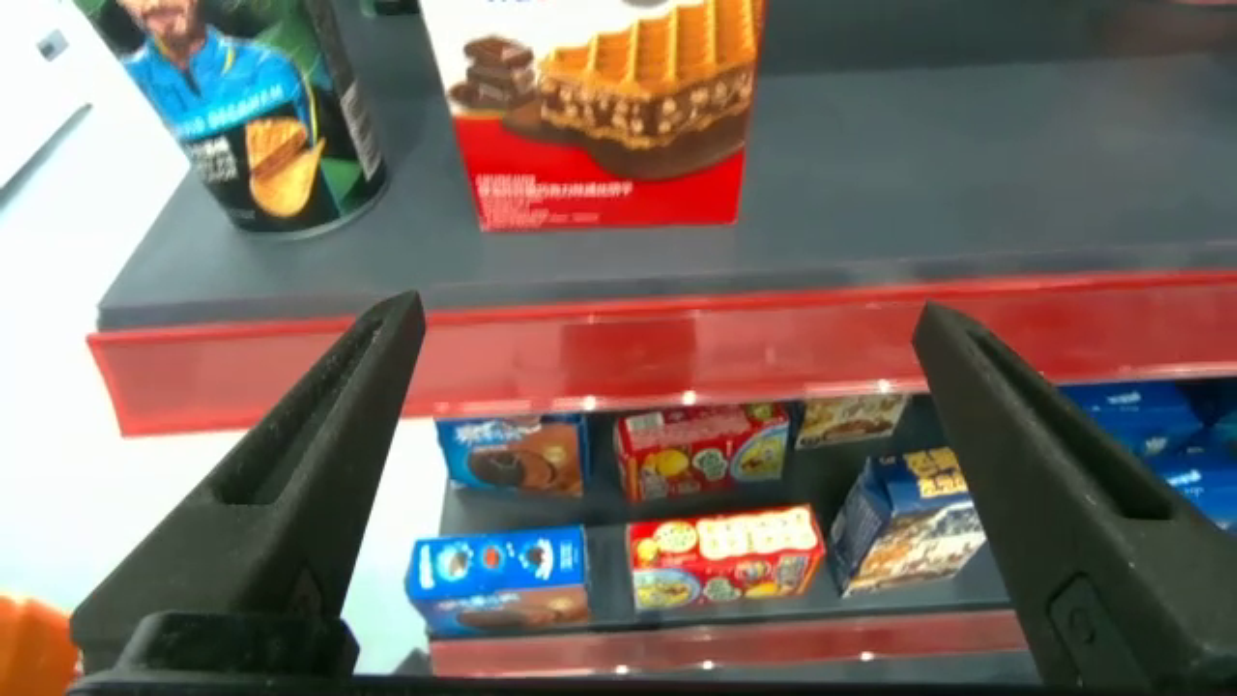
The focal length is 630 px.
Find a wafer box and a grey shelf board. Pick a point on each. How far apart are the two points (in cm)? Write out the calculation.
Wafer box: pixel (600, 87), depth ≈ 18.6 cm
Grey shelf board: pixel (994, 138), depth ≈ 26.2 cm
Difference in the image plane ≈ 16.4 cm
Depth difference = 26.2 - 18.6 = 7.6 cm
Total distance = √(difference in the image plane² + depth difference²) = √(16.4² + 7.6²) = 18.1 cm
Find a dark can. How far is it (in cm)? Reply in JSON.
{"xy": [238, 68], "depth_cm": 18.0}
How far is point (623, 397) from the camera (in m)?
0.215
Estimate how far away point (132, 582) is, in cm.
6.8
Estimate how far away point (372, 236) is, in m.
0.222
